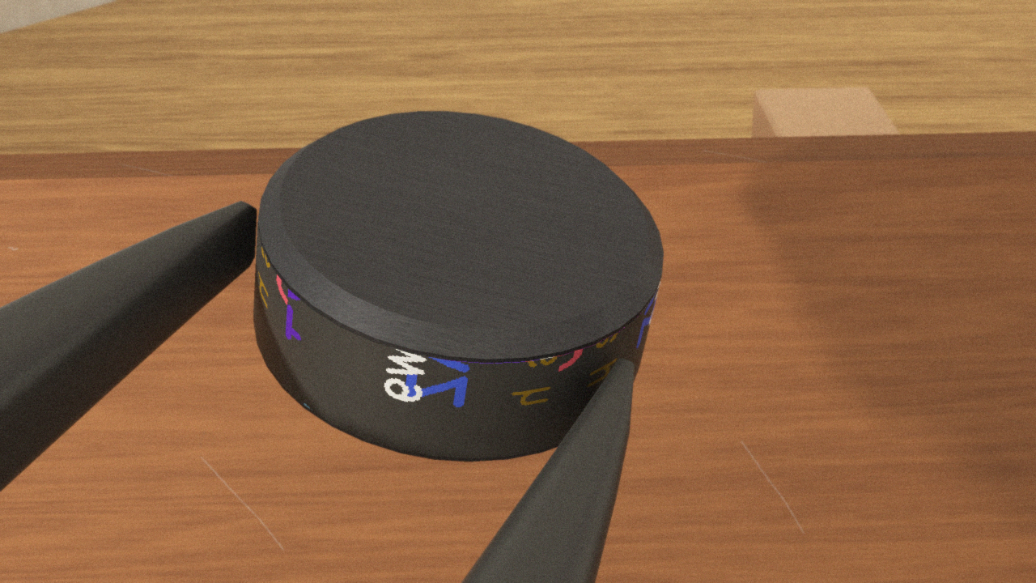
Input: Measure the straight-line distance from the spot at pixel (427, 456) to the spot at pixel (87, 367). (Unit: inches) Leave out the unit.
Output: 3
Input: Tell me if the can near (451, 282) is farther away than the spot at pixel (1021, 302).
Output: no
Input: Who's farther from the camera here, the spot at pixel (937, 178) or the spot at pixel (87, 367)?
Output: spot at pixel (937, 178)
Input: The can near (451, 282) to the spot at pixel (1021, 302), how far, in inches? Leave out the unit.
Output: 11
